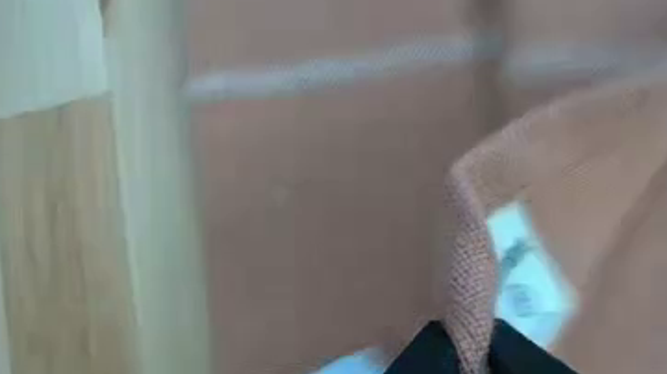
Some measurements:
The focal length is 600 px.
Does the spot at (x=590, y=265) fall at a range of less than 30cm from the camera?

Yes

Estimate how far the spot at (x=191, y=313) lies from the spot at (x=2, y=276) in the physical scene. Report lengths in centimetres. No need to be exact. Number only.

7

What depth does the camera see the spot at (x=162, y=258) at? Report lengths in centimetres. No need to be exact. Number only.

19

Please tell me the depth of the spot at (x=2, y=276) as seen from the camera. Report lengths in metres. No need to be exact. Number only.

0.21

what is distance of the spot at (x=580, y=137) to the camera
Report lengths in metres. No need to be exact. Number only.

0.15

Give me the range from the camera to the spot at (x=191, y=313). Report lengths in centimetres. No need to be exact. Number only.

19

